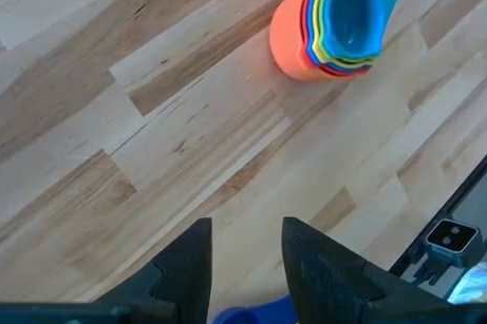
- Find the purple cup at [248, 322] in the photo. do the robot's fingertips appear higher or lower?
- The robot's fingertips are higher in the photo.
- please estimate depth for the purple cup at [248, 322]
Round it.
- I'd estimate 0.32 meters.
